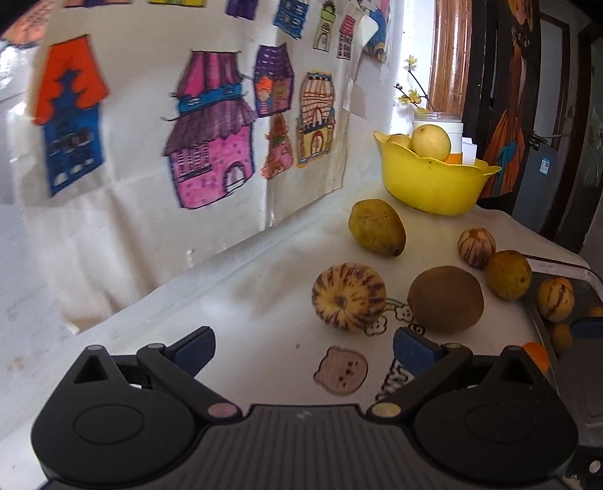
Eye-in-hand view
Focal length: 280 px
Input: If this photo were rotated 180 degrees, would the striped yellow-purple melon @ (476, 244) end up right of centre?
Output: No
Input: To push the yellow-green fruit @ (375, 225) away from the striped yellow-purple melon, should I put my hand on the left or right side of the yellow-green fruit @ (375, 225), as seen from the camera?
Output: Right
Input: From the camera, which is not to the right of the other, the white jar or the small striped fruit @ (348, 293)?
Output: The small striped fruit
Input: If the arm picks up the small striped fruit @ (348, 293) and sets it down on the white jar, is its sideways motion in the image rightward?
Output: Yes
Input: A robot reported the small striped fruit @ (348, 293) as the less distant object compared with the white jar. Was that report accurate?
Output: Yes
